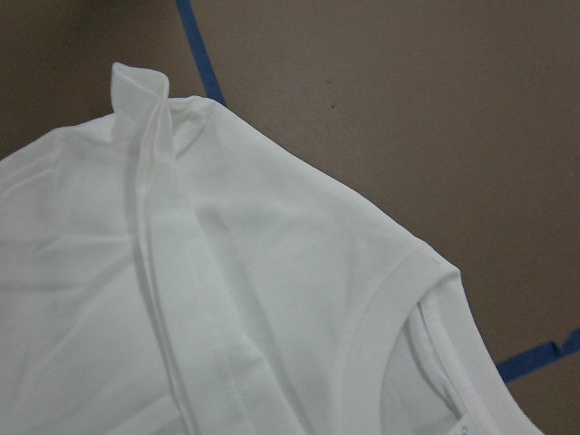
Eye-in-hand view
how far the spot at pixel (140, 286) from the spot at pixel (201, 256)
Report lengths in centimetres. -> 3.6 centimetres
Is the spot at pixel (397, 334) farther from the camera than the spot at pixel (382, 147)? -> no
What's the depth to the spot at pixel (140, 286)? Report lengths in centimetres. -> 22.6 centimetres
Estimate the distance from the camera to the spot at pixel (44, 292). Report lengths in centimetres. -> 22.1 centimetres
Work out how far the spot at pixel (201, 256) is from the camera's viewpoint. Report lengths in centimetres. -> 23.6 centimetres
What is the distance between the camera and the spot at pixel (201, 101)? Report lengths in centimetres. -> 28.0 centimetres
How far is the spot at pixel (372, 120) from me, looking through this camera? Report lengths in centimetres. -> 28.4 centimetres
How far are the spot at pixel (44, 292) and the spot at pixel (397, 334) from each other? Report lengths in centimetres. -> 18.7 centimetres
